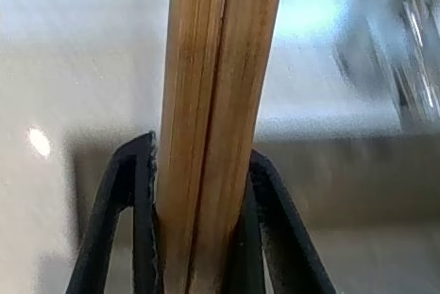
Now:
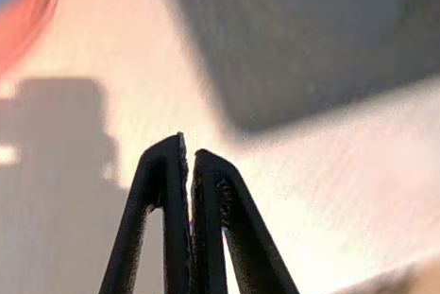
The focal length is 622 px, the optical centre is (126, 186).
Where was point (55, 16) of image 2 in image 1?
out of view
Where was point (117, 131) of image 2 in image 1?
out of view
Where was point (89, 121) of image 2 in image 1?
out of view
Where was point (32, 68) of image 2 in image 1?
out of view
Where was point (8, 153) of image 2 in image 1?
out of view
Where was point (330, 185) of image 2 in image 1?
out of view
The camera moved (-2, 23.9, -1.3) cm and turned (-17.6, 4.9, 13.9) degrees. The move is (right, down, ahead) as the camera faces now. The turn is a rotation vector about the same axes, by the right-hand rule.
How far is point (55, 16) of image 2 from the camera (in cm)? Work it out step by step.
Match in image 1: out of view, so can't triangulate
Depth by eye ≈ 37.7 cm
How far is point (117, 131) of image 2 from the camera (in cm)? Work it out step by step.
Match in image 1: out of view, so can't triangulate
Depth by eye ≈ 36.2 cm
